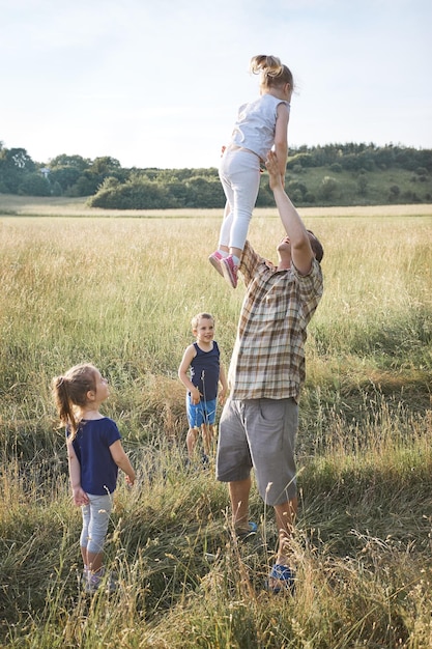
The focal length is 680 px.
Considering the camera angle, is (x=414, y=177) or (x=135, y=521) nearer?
(x=135, y=521)

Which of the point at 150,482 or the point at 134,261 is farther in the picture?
the point at 134,261

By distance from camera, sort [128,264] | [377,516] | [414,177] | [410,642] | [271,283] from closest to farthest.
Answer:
[410,642], [271,283], [377,516], [128,264], [414,177]

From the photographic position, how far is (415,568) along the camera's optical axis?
2951 millimetres

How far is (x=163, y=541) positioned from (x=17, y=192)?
51.3 m

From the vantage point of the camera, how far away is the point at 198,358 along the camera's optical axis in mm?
4719

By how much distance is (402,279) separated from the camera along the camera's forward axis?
9.79m

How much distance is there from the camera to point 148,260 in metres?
11.2

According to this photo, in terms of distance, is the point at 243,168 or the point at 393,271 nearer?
the point at 243,168

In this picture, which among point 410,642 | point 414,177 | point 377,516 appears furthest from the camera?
point 414,177

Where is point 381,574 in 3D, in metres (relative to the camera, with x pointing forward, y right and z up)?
(2.92, 0.71, -1.07)

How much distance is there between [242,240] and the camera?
3492mm

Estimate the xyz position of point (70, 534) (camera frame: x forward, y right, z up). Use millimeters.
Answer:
(3488, -744, -1076)

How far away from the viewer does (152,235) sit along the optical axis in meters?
16.1

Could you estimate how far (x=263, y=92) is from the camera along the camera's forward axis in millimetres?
3607

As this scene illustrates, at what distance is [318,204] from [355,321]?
1399 inches

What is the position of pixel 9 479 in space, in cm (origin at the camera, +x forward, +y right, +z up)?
(390, -118, -89)

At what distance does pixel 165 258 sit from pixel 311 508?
25.3 feet

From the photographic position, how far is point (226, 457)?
10.9 ft

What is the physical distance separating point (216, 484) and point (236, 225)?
4.88ft

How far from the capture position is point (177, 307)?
8.12 meters

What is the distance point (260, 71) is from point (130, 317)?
439 cm

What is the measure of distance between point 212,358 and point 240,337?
154cm
